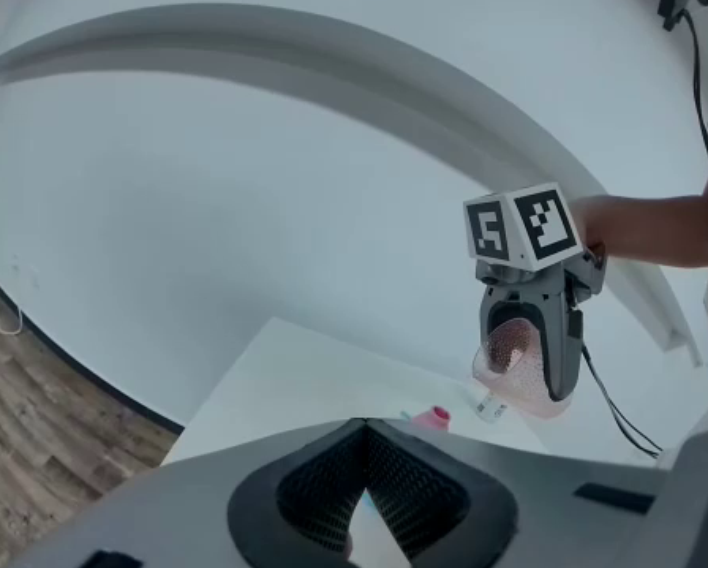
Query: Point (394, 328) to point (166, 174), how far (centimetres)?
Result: 84.5 cm
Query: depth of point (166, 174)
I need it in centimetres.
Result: 60.2 cm
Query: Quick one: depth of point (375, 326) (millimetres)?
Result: 693 mm
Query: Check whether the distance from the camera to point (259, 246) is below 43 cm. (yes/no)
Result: no
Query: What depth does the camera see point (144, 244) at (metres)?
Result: 0.641 m
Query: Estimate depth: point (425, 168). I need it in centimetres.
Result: 60.7 cm
